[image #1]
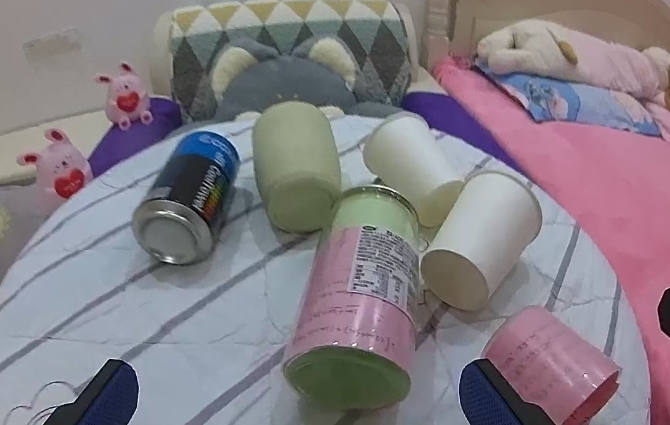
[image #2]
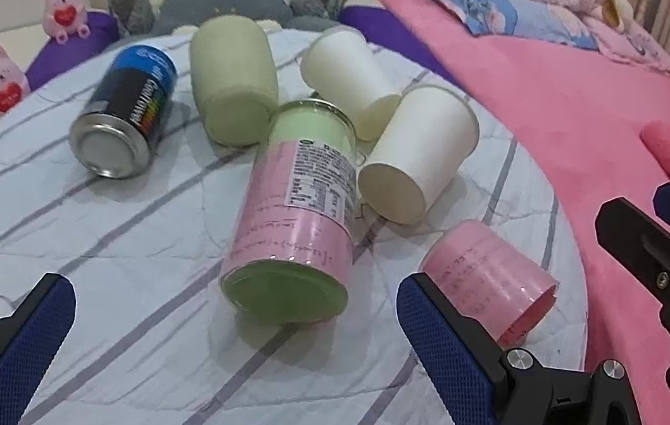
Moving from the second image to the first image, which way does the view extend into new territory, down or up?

up

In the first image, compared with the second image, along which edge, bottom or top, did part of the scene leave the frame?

bottom

